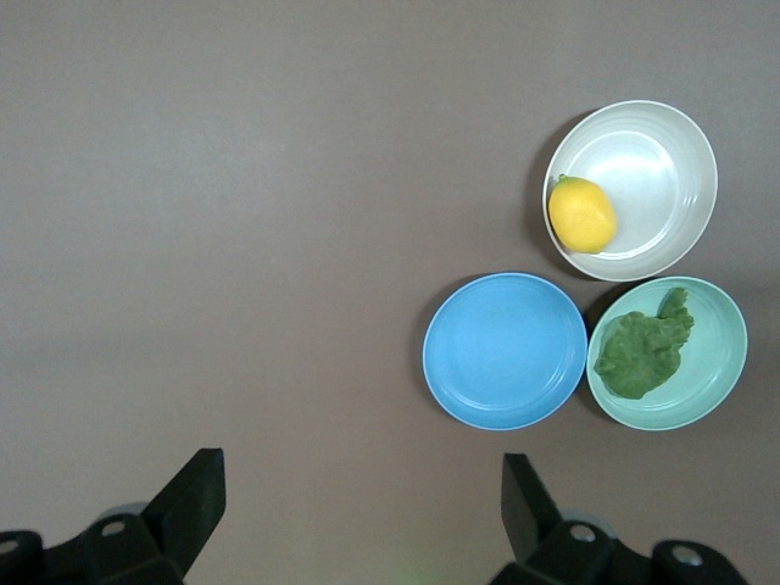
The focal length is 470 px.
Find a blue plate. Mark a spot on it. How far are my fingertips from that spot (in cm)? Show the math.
Where the fingertips would meet: at (364, 476), depth: about 16.4 cm
Blue plate: at (505, 347), depth: about 57.4 cm
Forward = object depth - fingertip depth = 57.4 - 16.4 = 41.0 cm
Right of the fingertips: about 14.5 cm
Down from the fingertips: about -0.1 cm
Distance = sqrt(forward^2 + right^2 + down^2) = sqrt(41.0^2 + 14.5^2 + (-0.1)^2) = 43.5 cm
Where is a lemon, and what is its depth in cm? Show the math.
Position in the image: (583, 218)
Opposite edges: (582, 178), (582, 252)
Size in the image = 252 - 178 = 74 px
True size: about 7.9 cm
Depth = focal length * true size / size in the image = 470 * 7.9 / 74 = 50.2 cm
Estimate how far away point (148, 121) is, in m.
0.515
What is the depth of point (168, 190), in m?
0.531
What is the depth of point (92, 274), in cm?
55.0
